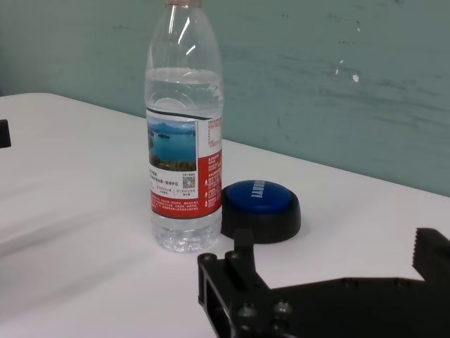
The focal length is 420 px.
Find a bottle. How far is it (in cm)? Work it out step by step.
Position in the image: (183, 72)
Endpoints: (148, 126), (221, 126)
Apparent size = 221 - 148 = 73 px
True size ≈ 5.8 cm
Depth = focal length · true size / apparent size = 420 · 5.8 / 73 = 33.4 cm
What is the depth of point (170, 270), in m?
0.349
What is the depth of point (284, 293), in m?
0.117
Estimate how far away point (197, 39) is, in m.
0.321
